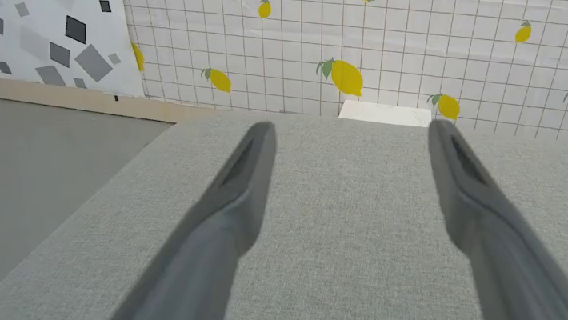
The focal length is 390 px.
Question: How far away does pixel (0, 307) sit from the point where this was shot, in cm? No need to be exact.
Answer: ~29 cm.

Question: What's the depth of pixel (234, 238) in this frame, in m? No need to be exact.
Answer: ~0.09 m.

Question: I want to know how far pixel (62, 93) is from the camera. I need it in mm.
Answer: ~1225 mm.

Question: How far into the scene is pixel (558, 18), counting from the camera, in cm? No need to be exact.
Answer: ~72 cm.

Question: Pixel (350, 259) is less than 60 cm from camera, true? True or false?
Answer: True.

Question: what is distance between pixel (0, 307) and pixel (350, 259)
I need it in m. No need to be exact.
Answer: ~0.23 m.

